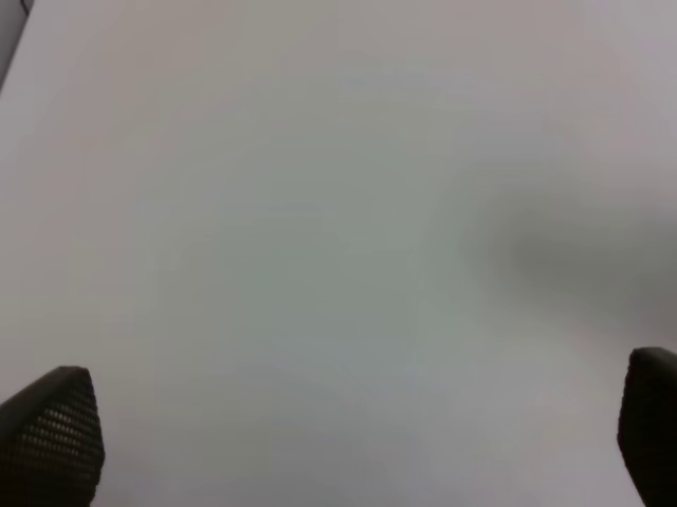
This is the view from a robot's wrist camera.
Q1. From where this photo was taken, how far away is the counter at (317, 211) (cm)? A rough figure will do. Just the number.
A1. 47

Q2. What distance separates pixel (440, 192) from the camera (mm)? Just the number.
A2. 475

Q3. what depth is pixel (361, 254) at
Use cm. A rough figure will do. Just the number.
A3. 45

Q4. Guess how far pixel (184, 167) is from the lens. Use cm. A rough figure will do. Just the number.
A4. 49

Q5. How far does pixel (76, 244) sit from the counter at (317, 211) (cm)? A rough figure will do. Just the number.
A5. 17

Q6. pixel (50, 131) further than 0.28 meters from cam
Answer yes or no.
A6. Yes

